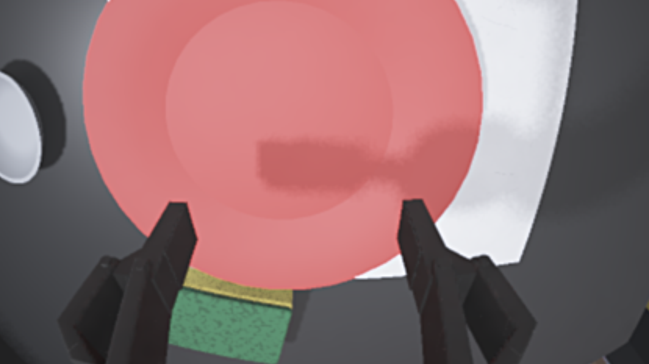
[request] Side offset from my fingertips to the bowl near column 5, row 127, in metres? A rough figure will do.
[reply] Left by 0.22 m
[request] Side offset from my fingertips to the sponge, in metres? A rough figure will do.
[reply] Left by 0.05 m
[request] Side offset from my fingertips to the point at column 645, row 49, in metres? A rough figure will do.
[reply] Right by 0.26 m
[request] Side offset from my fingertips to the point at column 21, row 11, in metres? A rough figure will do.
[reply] Left by 0.18 m
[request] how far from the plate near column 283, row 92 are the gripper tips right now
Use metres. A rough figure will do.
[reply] 0.07 m
